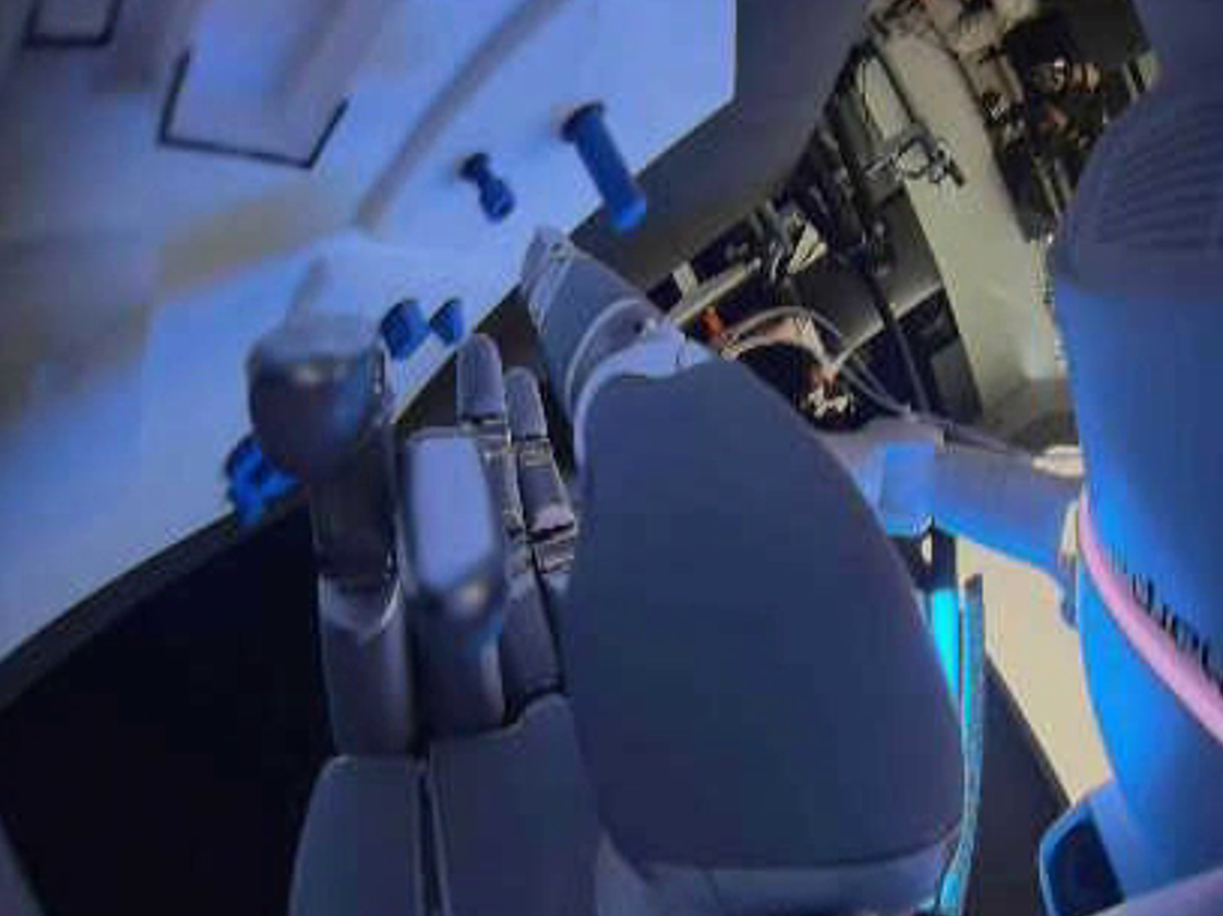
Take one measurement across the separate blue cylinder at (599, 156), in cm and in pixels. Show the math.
Physical size ~ 4.7 cm
Opposite edges: (578, 109), (632, 226)
Size in the image = sqrt((632 - 578)**2 + (226 - 109)**2) = 129 px
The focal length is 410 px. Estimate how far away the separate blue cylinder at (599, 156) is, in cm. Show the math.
Distance = focal length * physical size / size in the image = 410 * 4.7 / 129 = 14.9 cm
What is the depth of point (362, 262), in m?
0.135
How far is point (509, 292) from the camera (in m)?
0.280
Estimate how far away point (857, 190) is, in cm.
52.8
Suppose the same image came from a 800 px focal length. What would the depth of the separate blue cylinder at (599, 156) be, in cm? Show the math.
Distance = focal length * physical size / size in the image = 800 * 4.7 / 129 = 29.1 cm
